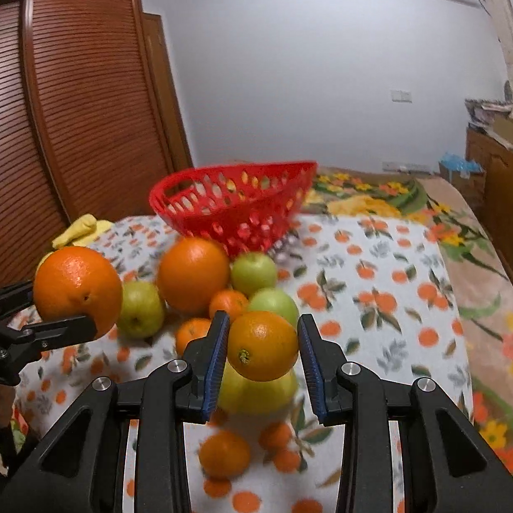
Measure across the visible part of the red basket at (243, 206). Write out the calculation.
Physical span ~ 17.4 cm
Edges: (160, 216), (300, 205)
Apparent span = sqrt((300 - 160)**2 + (216 - 205)**2) = 140 px
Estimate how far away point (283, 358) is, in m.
0.108
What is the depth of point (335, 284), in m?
0.284
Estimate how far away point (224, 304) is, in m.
0.240
